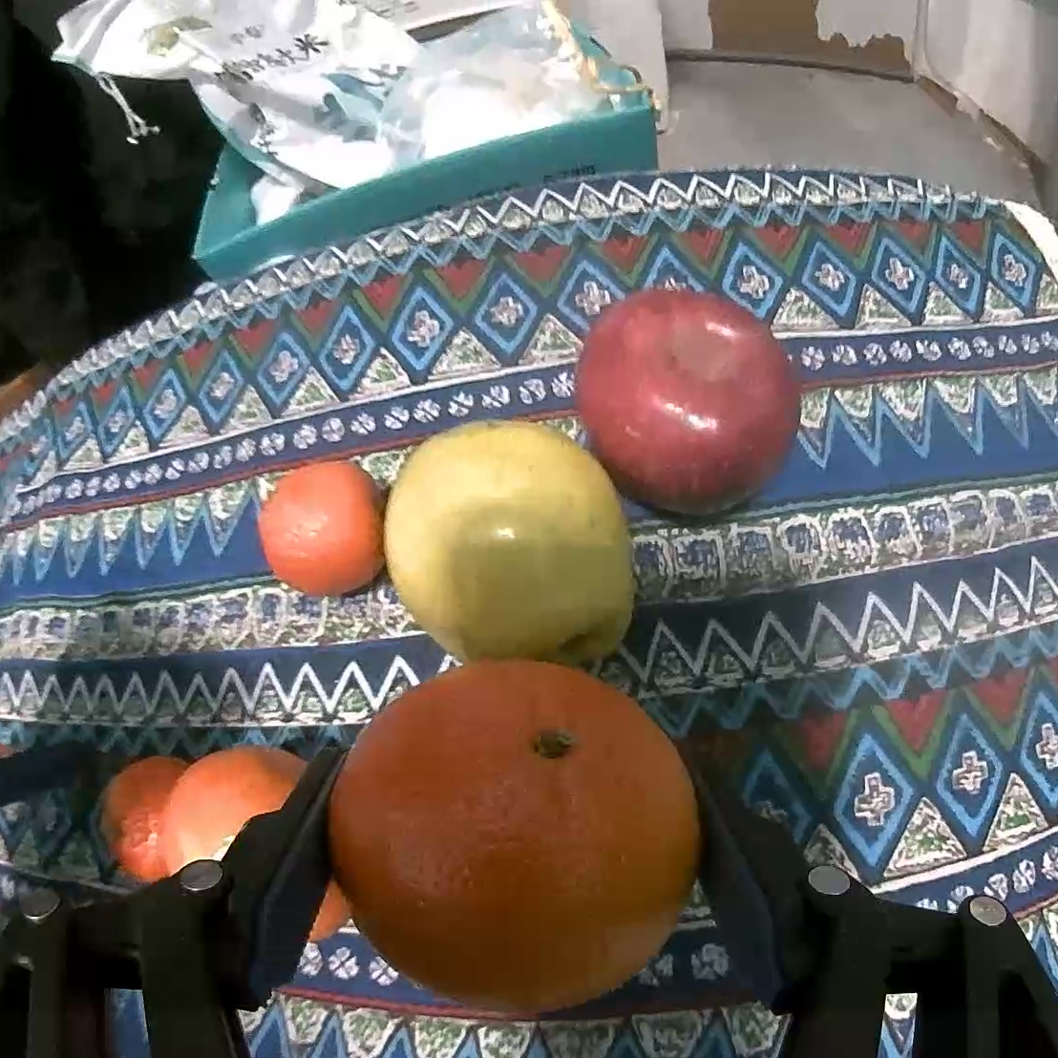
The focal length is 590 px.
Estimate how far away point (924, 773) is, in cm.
14.8
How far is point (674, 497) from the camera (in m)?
0.165
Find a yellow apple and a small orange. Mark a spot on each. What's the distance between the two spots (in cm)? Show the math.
Yellow apple: pixel (507, 540), depth ~ 14.6 cm
Small orange: pixel (323, 526), depth ~ 17.8 cm
Gap in the image plane ~ 5.9 cm
Depth gap = 17.8 - 14.6 = 3.2 cm
Distance = sqrt(gap in the image plane**2 + depth gap**2) = sqrt(5.9**2 + 3.2**2) = 6.7 cm
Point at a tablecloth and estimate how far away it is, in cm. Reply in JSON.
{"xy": [970, 588], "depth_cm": 15.9}
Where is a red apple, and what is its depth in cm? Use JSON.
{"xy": [688, 397], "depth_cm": 14.6}
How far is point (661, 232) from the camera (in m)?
0.214
